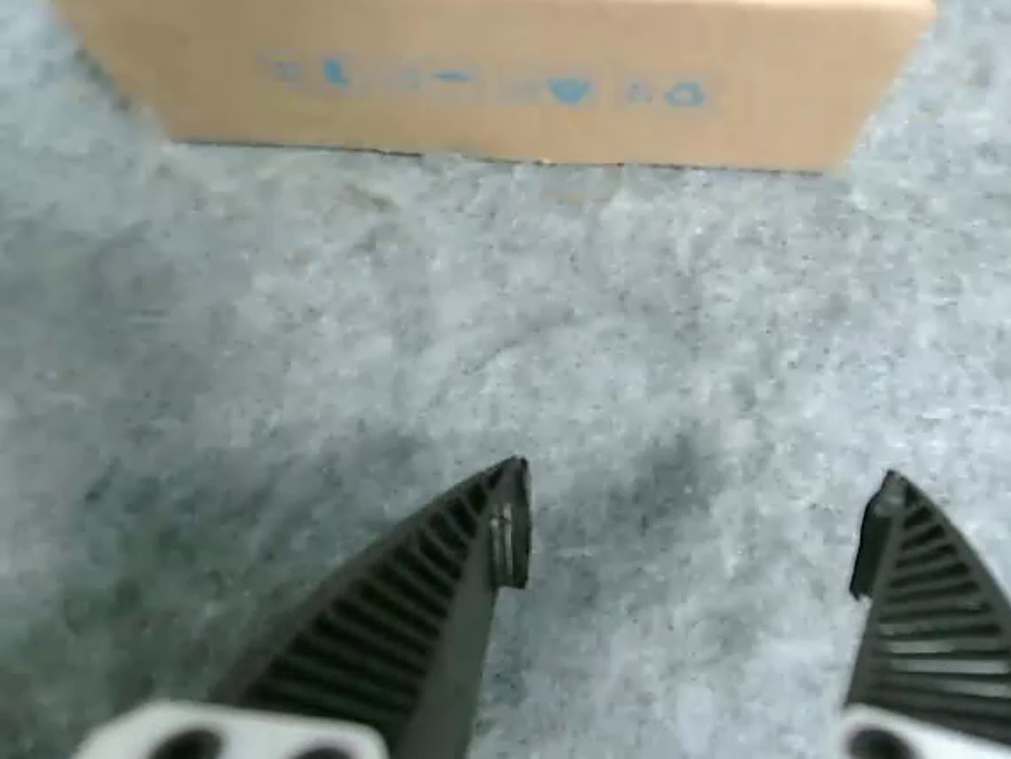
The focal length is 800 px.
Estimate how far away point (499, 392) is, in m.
0.157
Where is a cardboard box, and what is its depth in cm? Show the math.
Location: (680, 36)
Edge pixels: (80, 38), (916, 38)
Size in the image = 916 - 80 = 836 px
True size ≈ 14.6 cm
Distance = focal length · true size / size in the image = 800 · 14.6 / 836 = 14.0 cm
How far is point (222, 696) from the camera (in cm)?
7.6
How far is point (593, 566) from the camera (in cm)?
14.6
